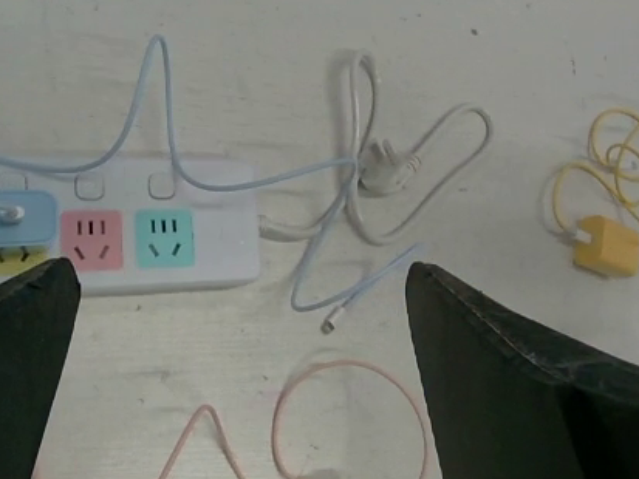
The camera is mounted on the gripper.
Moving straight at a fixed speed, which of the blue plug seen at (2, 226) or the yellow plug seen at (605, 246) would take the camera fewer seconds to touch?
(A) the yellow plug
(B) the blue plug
B
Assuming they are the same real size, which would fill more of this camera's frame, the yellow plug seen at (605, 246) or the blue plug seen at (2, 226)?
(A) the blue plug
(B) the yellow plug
A
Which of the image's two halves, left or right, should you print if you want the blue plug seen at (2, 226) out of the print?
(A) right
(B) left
A
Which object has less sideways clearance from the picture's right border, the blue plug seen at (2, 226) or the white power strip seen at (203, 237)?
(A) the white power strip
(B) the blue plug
A
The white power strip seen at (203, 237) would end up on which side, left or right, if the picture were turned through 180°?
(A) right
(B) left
A
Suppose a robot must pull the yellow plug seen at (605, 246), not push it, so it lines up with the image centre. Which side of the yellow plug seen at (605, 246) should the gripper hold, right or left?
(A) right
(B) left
B
